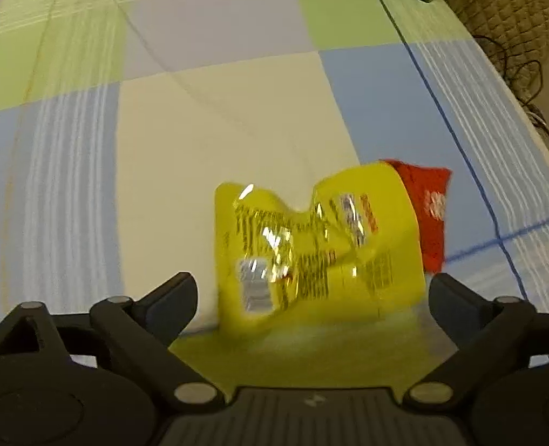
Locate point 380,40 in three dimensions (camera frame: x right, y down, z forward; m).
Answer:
(0.082, -0.144, 0.286)

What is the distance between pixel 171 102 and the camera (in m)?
0.248

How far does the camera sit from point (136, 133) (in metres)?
0.237

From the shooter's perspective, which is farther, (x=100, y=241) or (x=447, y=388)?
(x=100, y=241)

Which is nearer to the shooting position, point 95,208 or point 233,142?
point 95,208

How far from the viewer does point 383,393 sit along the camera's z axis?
0.205 ft

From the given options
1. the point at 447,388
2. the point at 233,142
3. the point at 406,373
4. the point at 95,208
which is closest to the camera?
the point at 447,388

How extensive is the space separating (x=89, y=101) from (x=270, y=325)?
0.612ft

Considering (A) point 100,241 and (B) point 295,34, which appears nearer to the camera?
(A) point 100,241

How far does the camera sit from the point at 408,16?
0.303 m

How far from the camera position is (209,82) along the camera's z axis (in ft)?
0.841

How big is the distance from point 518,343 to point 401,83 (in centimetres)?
23.5

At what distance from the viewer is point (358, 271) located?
199 mm

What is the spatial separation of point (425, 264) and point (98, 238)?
17.9cm

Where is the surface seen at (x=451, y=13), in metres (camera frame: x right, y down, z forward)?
(0.163, -0.194, 0.313)

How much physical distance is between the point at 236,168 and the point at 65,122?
12.3 cm

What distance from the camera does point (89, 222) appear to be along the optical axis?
0.212 m

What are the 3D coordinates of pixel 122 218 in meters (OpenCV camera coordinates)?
(-0.085, -0.001, 0.215)

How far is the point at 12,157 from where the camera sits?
0.733 feet

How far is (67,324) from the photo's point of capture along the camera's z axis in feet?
0.298

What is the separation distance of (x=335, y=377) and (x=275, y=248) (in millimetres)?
72

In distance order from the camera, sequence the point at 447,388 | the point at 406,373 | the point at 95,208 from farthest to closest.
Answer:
the point at 95,208
the point at 406,373
the point at 447,388

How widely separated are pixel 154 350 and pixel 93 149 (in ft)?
0.619
